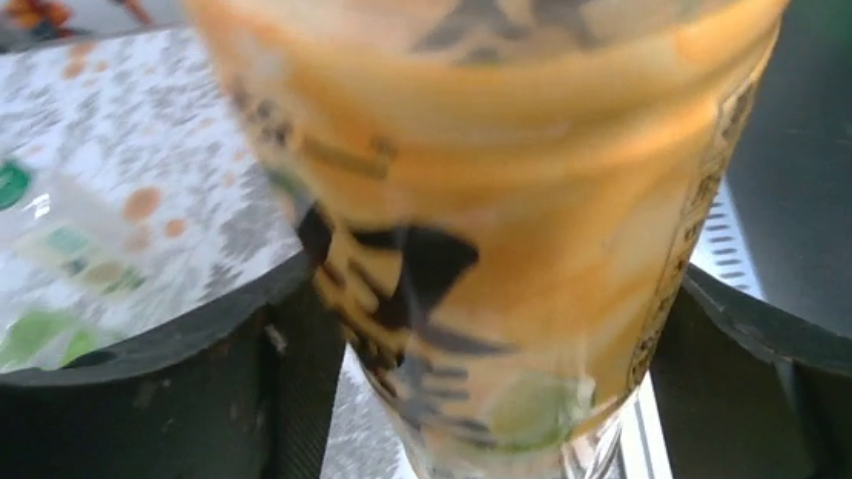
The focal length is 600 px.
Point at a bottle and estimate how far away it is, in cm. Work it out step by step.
Position in the image: (56, 224)
Edge pixels: (48, 269), (86, 190)
Size in pixels = √((86 − 48)² + (269 − 190)²) = 88 px
Actual size ≈ 6.6 cm
Distance from the camera = focal length × actual size / size in pixels = 600 × 6.6 / 88 = 45.0 cm
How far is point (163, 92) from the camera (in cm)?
68.8
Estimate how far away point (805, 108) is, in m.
0.555
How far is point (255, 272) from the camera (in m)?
0.539
